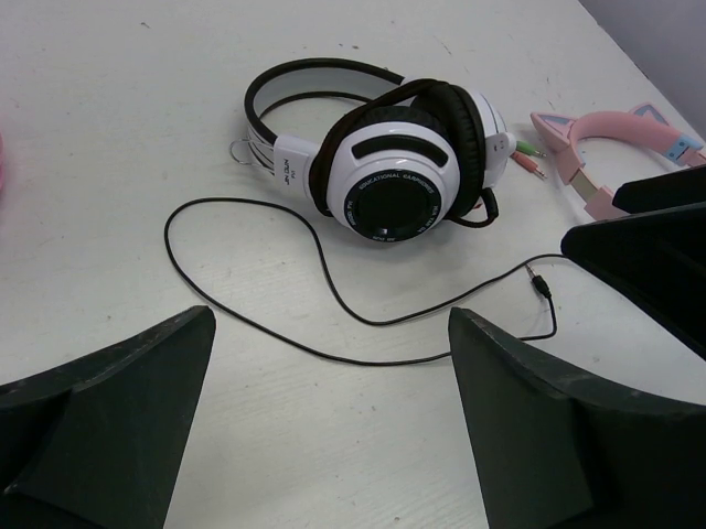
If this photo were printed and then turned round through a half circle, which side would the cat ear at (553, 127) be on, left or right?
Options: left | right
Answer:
left
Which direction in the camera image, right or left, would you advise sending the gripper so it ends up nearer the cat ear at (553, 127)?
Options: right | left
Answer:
right
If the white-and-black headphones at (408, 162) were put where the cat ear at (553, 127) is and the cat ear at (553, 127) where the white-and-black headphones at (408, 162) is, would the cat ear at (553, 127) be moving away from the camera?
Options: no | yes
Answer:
no
